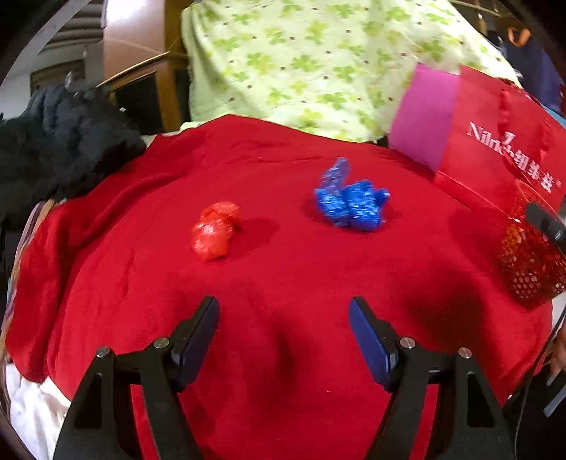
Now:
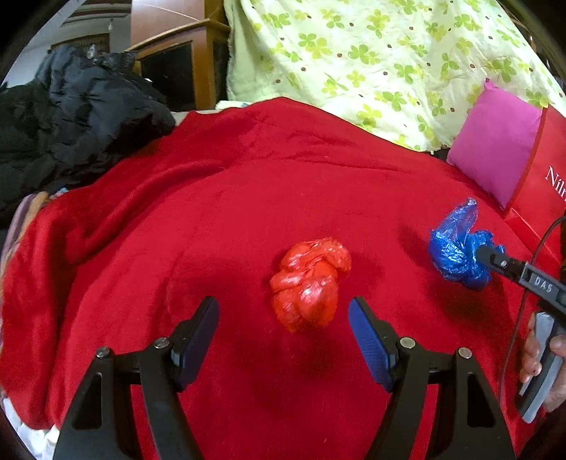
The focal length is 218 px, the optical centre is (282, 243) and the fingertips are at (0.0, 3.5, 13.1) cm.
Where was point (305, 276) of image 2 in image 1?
[204, 221]
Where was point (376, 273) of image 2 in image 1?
[273, 227]
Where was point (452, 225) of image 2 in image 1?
[328, 181]
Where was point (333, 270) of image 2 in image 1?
[221, 217]
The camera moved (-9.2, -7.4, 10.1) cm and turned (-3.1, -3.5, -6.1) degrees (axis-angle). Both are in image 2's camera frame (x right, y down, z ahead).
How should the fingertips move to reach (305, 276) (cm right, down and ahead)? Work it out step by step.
Match in image 1: (204, 221)
Lens distortion: small
Corrected for the turn = (204, 221) rotated by (3.1, 3.5, 6.1) degrees = (221, 202)
Parallax in x = 221 - 305 = -84 px
Pixels from centre = 221 - 282 = -61 px
Depth = (focal length × move right - pixels from centre × move ahead) / parallax = (218 × (-9.2) - (-61) × 10.1) / (-84) = (-2005.6 - (-616.1)) / (-84) = -1389.5 / (-84) = 16.5 cm
Right of the camera = (x - centre x) × depth / focal length = (305 - 282) × 16.5 / 218 = 1.7 cm
Down from the camera = (y - centre y) × depth / focal length = (276 - 243) × 16.5 / 218 = 2.5 cm
Offset = (right, down, depth) - fingertips = (1.7, 2.5, 16.5) - (0.0, 3.5, 13.1) = (1.7, -1.0, 3.4) cm
Between the fingers? no
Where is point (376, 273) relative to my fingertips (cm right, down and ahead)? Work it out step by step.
Match in image 1: (273, 227)
Lens distortion: too large to triangulate
Estimated depth ≈ 22.0 cm
Right of the camera ≈ 10.2 cm
Down from the camera ≈ 3.3 cm
Offset = (right, down, depth) - fingertips = (10.2, 3.3, 22.0) - (0.0, 3.5, 13.1) = (10.2, -0.2, 8.9) cm
Between the fingers? no
